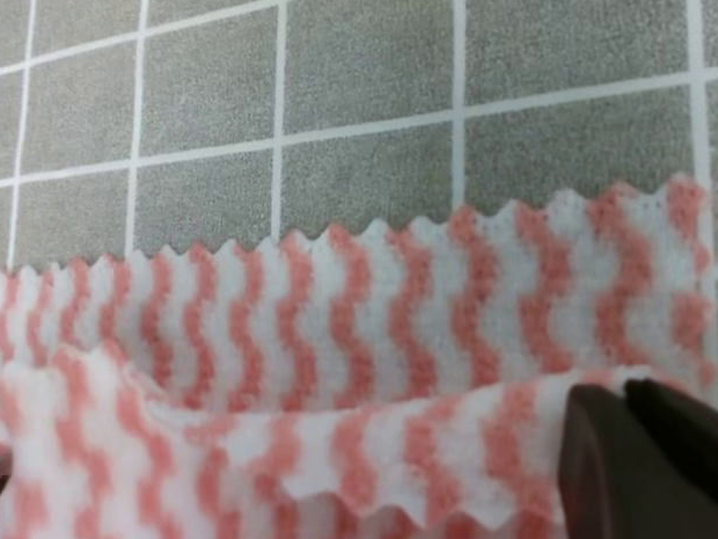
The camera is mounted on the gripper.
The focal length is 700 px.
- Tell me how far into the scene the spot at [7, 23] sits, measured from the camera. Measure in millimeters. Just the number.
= 243
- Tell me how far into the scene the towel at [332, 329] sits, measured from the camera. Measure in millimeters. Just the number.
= 168
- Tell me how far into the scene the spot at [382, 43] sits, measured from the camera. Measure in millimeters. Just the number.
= 178
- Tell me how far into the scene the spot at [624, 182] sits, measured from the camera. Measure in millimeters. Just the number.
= 148
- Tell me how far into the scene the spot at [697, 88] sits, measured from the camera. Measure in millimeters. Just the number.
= 145
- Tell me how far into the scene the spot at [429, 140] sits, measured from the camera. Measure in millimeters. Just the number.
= 168
